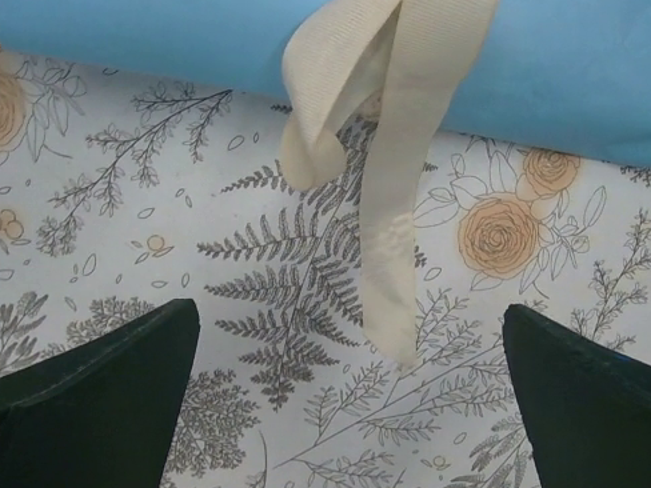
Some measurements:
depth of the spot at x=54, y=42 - 16 cm.
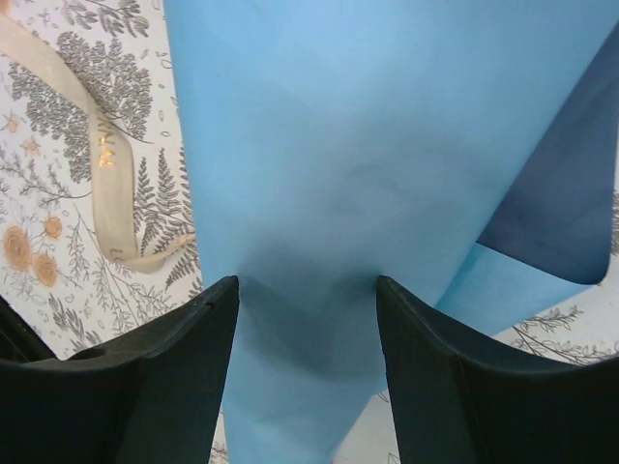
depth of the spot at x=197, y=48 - 14 cm.
